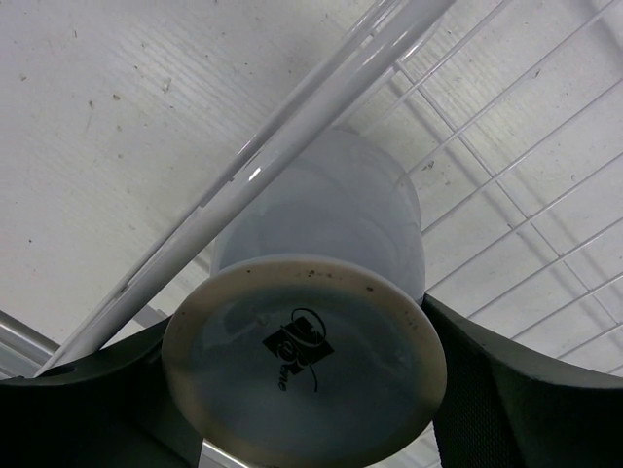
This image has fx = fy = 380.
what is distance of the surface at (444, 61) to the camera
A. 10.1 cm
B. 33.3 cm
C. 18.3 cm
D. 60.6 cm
C
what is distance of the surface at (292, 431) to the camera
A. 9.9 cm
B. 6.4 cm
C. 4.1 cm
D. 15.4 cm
A
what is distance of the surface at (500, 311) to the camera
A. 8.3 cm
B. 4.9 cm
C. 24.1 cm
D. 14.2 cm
C
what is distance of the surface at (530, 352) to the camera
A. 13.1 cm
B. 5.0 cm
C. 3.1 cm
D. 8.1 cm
D
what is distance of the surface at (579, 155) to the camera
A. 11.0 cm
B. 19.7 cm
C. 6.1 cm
B
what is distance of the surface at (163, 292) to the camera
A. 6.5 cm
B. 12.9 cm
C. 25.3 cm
C
